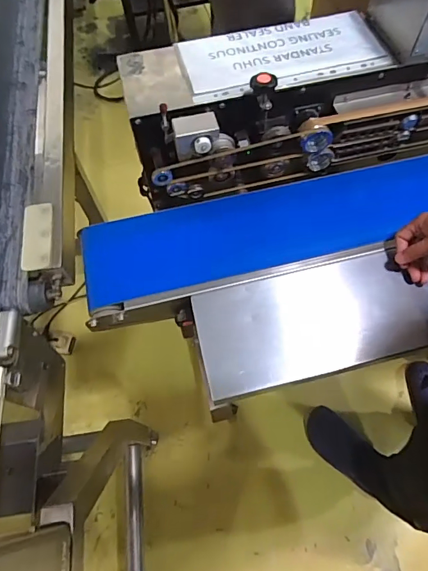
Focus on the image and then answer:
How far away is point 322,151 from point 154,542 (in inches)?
43.35

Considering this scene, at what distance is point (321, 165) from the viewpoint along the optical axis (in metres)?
0.680

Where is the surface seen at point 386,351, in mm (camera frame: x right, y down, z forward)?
(234, 85, 581)

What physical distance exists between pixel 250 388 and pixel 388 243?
11.63 inches

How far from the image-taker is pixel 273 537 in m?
1.211

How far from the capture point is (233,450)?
129.1 centimetres

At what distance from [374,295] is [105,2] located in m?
2.214

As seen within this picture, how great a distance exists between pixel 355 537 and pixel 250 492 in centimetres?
29.2

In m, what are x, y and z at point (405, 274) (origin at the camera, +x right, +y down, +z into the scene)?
(0.276, -0.019, 0.608)

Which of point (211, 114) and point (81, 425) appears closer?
point (211, 114)

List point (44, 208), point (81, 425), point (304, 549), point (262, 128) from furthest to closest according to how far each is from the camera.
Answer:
1. point (81, 425)
2. point (304, 549)
3. point (44, 208)
4. point (262, 128)

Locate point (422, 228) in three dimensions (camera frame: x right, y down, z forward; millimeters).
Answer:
(276, -78, 554)

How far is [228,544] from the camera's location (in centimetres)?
121.4

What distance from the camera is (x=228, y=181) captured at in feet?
2.212

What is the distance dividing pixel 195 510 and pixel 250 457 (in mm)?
203

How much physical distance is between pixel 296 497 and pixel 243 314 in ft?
2.791

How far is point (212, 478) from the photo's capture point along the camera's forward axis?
1271 mm

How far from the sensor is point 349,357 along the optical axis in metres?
0.582

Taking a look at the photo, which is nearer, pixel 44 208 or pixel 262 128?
pixel 262 128

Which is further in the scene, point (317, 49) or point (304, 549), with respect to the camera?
point (304, 549)

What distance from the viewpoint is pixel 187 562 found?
1.200 meters

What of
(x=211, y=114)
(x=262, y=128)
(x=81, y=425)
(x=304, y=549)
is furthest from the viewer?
(x=81, y=425)

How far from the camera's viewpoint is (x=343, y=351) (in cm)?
58.4
